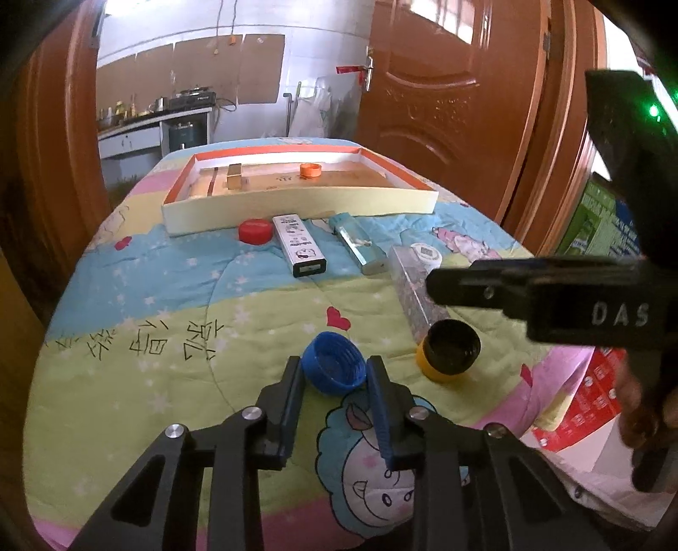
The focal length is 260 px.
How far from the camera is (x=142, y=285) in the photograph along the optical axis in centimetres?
15.2

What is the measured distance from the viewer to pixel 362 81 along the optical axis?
89.0 cm

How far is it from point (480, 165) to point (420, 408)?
2.383 feet

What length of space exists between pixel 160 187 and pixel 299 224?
261 millimetres

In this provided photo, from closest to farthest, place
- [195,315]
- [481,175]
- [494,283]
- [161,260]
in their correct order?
[494,283], [195,315], [161,260], [481,175]

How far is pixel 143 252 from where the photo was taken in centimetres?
17.9

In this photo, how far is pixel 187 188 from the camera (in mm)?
277

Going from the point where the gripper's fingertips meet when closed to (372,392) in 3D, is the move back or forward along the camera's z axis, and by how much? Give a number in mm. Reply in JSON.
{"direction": "back", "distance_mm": 32}

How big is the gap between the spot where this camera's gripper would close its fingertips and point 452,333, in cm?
6.6

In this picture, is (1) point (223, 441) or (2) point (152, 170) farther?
(2) point (152, 170)

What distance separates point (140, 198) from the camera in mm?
262

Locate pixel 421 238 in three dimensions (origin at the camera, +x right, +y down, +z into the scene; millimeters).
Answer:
(85, -58, 248)

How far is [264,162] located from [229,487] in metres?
0.445

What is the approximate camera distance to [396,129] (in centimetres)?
82.8

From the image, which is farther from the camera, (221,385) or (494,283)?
(221,385)

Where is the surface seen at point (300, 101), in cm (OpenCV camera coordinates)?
(-25.3, -134.5, 141.5)

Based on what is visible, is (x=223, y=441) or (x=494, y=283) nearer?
(x=223, y=441)

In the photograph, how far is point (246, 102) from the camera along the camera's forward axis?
1.561 m

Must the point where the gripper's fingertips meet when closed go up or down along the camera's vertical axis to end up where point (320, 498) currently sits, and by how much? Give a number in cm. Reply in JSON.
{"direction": "down", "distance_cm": 4.8}

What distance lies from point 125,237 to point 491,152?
0.771 metres

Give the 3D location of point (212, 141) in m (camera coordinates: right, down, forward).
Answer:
(-0.975, -1.216, 1.613)

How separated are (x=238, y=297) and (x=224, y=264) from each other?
4.1 centimetres

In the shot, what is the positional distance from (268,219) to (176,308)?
0.414ft

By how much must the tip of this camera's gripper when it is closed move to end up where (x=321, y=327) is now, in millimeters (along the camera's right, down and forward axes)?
(-9, -17, 21)

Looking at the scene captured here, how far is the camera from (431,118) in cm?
66.0

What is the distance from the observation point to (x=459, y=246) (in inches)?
9.91

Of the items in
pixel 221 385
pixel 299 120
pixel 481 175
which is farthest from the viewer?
pixel 299 120
